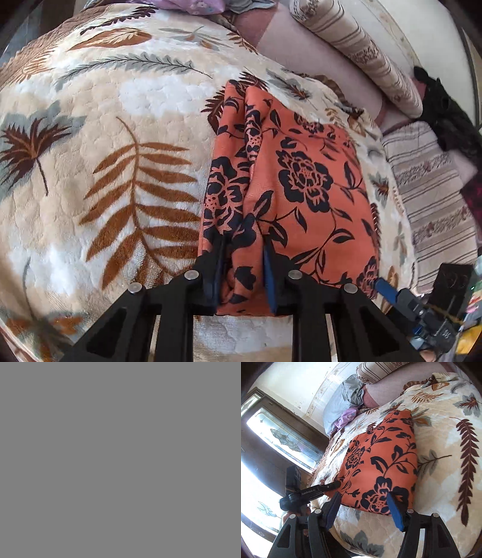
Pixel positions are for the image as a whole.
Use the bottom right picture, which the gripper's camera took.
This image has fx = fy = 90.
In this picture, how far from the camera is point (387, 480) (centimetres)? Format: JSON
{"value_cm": 14.3}
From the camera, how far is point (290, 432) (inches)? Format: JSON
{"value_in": 34.3}
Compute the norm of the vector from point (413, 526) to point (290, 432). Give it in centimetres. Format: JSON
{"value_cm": 138.4}
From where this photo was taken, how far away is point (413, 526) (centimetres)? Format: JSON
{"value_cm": 5.4}
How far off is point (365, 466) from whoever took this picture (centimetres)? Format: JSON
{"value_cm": 18.9}
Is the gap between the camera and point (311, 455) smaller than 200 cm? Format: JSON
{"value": true}
